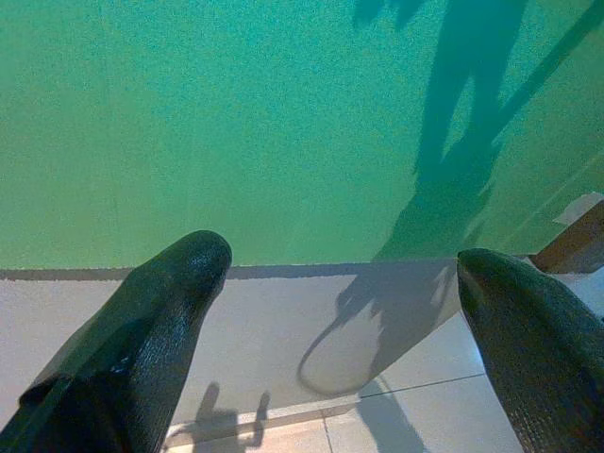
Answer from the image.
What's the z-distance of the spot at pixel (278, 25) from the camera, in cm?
17.1 centimeters.
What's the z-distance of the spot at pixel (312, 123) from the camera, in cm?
21.0 centimeters.
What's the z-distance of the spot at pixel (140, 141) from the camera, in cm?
19.4 centimeters.
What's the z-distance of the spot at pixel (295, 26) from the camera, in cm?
17.3 centimeters.
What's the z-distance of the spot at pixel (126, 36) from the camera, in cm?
16.0 centimeters.
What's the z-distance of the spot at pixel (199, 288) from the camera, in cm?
8.1 centimeters.
